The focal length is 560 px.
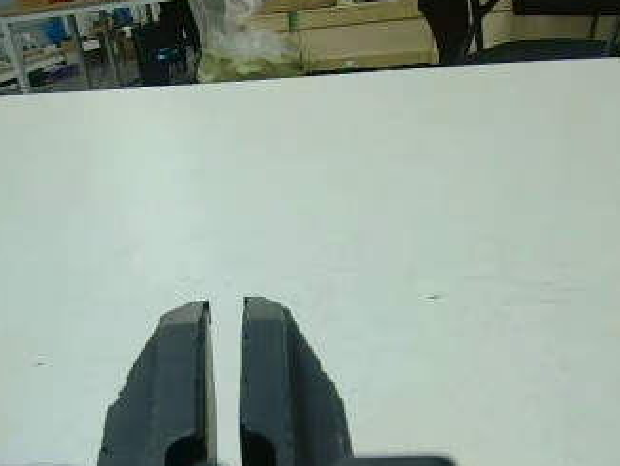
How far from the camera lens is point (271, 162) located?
0.400m

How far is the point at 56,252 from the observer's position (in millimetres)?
298

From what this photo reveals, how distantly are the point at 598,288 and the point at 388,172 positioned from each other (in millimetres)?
156

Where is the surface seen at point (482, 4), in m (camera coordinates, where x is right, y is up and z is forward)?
(0.617, 0.820, 2.381)

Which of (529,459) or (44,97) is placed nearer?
(529,459)

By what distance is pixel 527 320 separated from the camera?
8.31 inches

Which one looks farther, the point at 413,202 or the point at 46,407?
the point at 413,202

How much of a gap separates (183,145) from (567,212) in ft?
0.934

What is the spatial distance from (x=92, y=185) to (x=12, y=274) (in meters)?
0.131

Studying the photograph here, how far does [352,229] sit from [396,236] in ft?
0.075

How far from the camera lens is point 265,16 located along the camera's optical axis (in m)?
2.768

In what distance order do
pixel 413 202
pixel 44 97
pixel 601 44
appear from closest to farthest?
pixel 413 202, pixel 44 97, pixel 601 44

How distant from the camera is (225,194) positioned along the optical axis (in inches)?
13.87

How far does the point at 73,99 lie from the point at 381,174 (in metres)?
0.483

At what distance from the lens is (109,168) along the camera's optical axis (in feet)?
1.394

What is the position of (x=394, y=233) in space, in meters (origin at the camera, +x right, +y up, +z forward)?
(0.040, -0.001, 0.283)

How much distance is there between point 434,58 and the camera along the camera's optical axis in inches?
100.18

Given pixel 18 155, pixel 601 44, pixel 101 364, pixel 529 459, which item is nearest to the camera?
pixel 529 459

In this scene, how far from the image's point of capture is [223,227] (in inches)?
12.13

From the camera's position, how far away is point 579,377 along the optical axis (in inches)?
7.14

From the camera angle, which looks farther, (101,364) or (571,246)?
(571,246)

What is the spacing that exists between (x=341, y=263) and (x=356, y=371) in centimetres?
7.7

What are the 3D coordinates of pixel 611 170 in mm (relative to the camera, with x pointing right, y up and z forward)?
(154, 30, 329)
